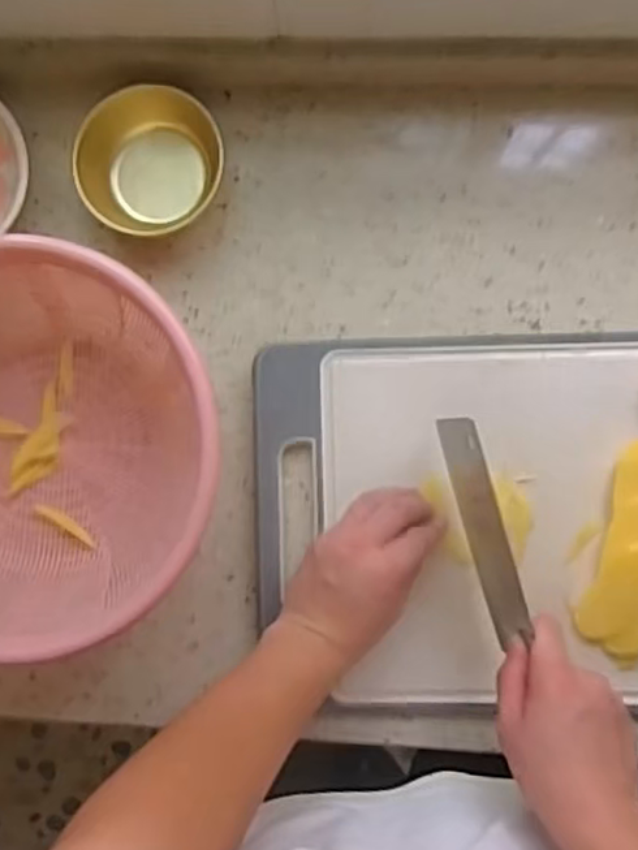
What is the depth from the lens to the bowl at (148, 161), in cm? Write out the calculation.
Edge pixels: (145, 83), (145, 239)
Physical size across the line of sight ≈ 12.3 cm
Apparent size = 239 - 83 = 156 px
Focal length ≈ 860 px
Depth = focal length · physical size / apparent size = 860 · 12.3 / 156 = 67.8 cm
